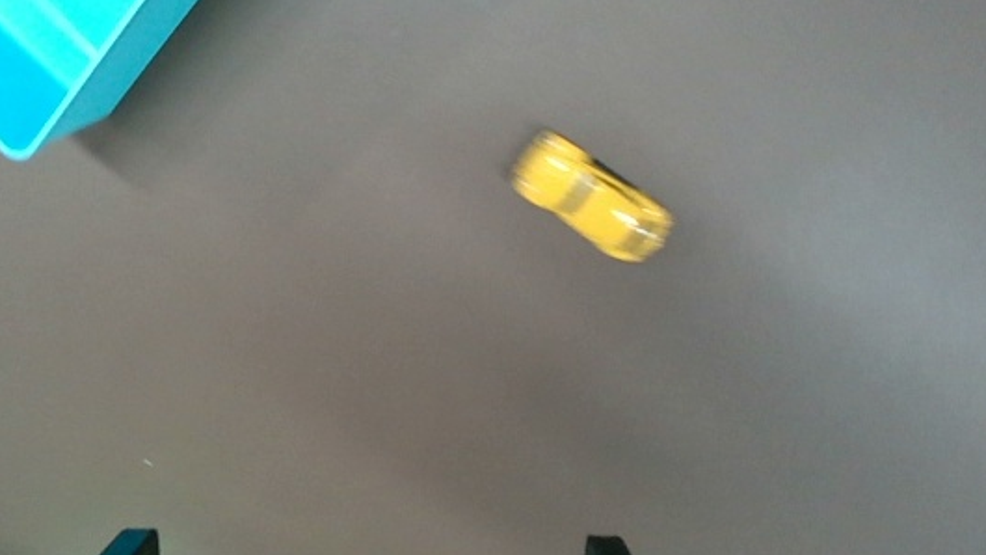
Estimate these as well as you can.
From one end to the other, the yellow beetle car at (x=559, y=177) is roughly 5 in.
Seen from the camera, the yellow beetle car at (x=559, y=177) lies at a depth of 19 in.
